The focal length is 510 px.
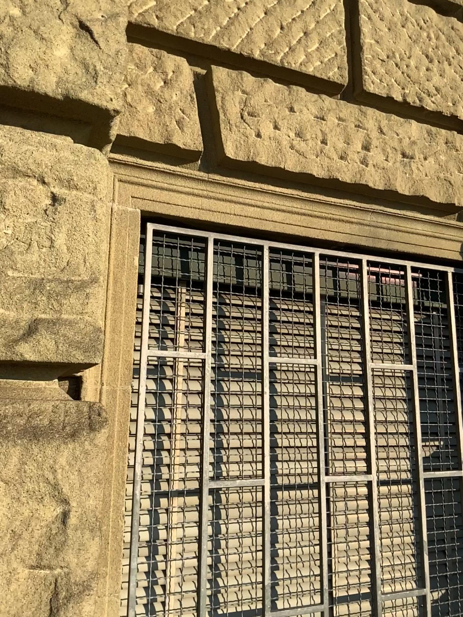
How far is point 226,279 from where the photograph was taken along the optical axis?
1.65 m

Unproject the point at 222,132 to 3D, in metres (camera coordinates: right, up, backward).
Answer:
(-0.03, 0.51, -1.54)

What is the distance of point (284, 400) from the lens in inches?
65.6

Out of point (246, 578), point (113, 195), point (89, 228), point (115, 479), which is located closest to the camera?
point (89, 228)

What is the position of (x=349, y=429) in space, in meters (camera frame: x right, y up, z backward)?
(0.42, -0.45, -1.80)

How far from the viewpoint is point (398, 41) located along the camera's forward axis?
1.91 metres

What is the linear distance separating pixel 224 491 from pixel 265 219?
86 cm

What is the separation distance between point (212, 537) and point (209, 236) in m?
0.92

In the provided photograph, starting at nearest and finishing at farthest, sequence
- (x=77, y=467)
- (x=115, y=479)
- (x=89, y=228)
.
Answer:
(x=77, y=467) → (x=89, y=228) → (x=115, y=479)

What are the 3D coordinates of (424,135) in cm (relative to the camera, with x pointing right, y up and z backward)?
(71, 61, -187)

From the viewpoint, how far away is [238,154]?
1548mm

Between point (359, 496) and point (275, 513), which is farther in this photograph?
point (359, 496)

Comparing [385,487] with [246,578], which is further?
[385,487]

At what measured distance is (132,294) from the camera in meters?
1.44

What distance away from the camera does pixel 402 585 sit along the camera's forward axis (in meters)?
1.78

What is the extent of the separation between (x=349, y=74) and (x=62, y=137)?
1190 millimetres

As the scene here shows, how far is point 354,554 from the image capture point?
5.66 ft

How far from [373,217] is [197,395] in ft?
2.86

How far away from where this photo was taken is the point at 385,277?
1896 millimetres

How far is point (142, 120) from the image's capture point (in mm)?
1131

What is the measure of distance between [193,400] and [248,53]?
1119mm

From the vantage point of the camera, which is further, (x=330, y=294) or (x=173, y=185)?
(x=330, y=294)

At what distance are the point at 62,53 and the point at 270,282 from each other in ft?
3.03
